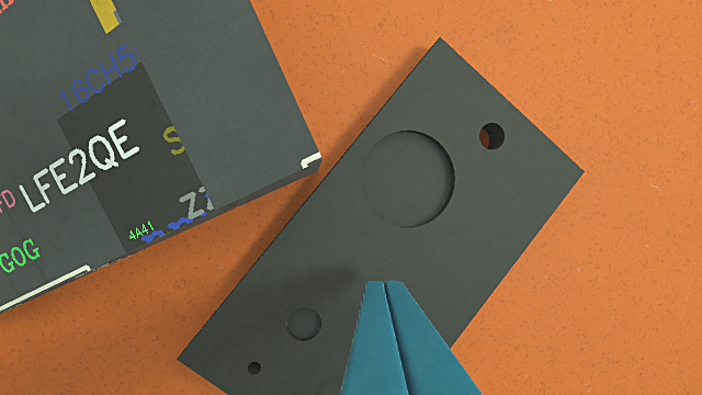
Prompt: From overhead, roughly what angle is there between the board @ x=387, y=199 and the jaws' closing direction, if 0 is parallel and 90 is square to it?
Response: 51°

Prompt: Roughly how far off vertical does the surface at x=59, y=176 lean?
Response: 69°

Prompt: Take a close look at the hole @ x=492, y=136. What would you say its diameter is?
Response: 1.3 cm

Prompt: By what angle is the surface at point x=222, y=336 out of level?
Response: 0°

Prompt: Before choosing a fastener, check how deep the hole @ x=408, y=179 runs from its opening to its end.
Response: 0.4 cm

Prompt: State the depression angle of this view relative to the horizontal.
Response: 83°

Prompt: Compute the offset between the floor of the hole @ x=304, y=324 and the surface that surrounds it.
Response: 0.3 cm

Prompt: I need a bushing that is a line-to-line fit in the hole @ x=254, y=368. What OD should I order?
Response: 0.6 cm

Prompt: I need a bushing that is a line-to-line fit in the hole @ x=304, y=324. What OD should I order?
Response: 1.5 cm

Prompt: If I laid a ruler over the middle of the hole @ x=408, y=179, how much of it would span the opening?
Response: 4.4 cm

